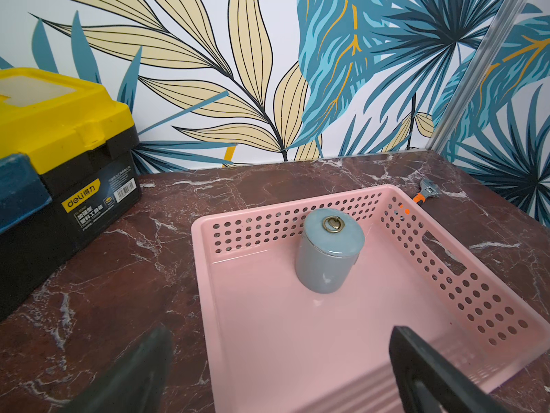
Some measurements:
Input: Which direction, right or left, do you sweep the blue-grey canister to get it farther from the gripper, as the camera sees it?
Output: right
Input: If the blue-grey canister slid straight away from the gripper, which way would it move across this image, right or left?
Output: right
